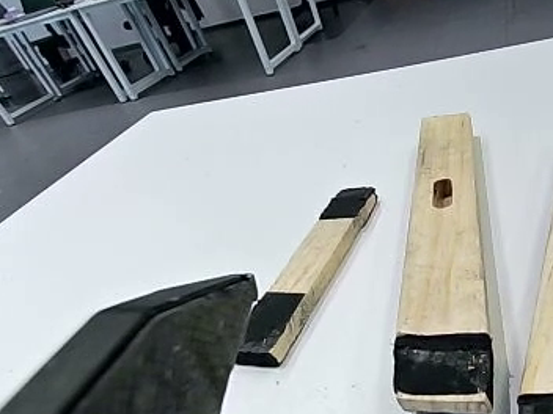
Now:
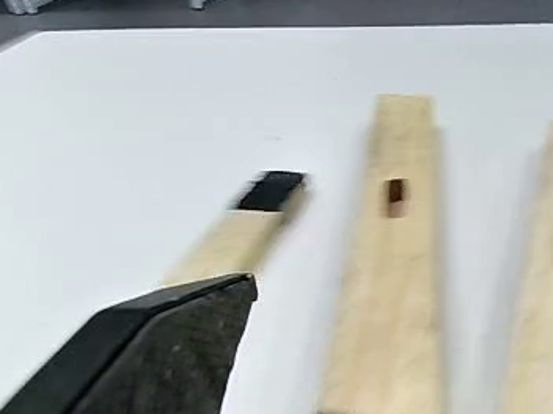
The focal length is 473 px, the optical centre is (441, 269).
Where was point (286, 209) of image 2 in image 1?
[363, 214]
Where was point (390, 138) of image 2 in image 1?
[439, 147]
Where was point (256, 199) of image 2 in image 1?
[336, 210]
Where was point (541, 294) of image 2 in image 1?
out of view
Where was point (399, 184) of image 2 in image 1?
[445, 182]
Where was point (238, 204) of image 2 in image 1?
[324, 216]
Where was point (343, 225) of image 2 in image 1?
[407, 221]
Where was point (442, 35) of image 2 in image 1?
[481, 58]
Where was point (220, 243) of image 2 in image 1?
[318, 244]
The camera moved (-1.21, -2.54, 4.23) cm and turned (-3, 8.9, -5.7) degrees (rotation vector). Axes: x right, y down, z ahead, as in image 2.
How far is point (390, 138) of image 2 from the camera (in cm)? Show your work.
Same point in image 1: (439, 147)
Lens distortion: small
With the camera's turn undone = (439, 147) rotated by (3, -8.9, 5.7) degrees = (378, 115)
Disparity in y = 115 - 138 = -23 px
Pixels from centre = 115 - 269 = -154 px
Depth = (focal length · move down - pixels from centre · move ahead) / disparity = (473 · (-2.54) - (-154) · 4.23) / (-23) = (-1201.42 - (-651.42)) / (-23) = -550 / (-23) = 23.9 cm
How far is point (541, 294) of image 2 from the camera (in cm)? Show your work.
Same point in image 1: out of view, so can't triangulate
Estimated depth ≈ 16.0 cm
